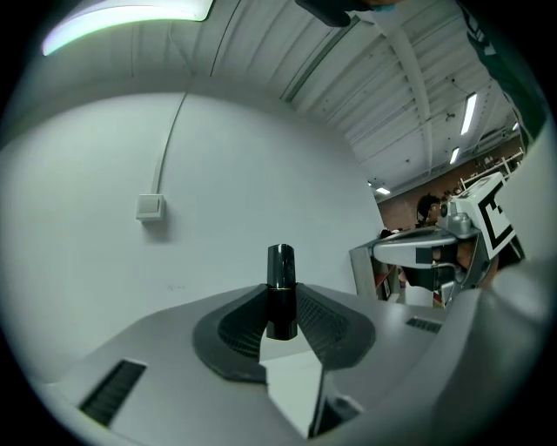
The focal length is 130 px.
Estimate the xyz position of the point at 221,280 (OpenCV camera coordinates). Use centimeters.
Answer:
(-20.1, 20.0, 41.1)

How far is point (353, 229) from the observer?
928 mm

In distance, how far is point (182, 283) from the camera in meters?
0.344

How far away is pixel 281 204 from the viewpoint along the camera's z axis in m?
0.637

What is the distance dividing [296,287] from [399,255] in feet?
0.437

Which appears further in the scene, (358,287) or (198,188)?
(358,287)

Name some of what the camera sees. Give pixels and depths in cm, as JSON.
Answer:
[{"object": "black makeup tube", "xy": [280, 292], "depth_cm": 10.9}]

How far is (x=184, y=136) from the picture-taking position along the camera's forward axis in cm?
47.1

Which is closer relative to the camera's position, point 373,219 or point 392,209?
point 373,219

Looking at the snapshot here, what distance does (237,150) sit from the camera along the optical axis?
1.955 ft

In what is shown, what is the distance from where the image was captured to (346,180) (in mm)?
1118

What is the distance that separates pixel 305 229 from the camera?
66.7 cm

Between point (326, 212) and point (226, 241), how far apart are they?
615 millimetres

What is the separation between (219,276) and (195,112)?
85.0cm

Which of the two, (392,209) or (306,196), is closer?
(306,196)

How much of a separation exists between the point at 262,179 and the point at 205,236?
1.209 feet

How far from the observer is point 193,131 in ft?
1.638

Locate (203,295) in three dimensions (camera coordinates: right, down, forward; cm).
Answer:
(-25.2, 24.3, 36.5)
